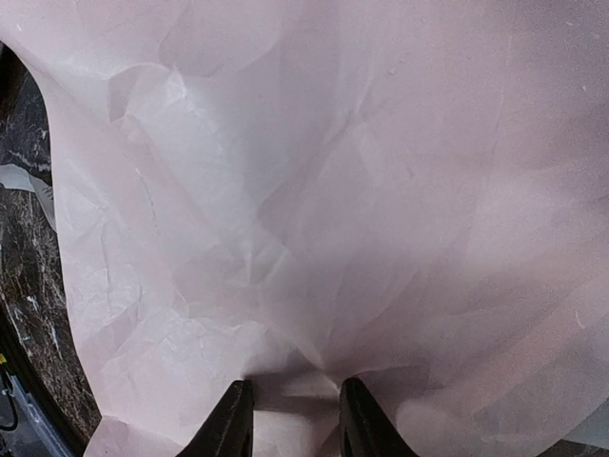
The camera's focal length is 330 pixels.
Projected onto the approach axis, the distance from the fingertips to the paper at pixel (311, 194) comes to 1.4 cm.
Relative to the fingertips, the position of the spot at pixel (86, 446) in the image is lower.
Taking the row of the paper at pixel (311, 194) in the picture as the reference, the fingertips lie below it.
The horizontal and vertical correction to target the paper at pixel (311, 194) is 0.3 cm to the right and 6.0 cm up.
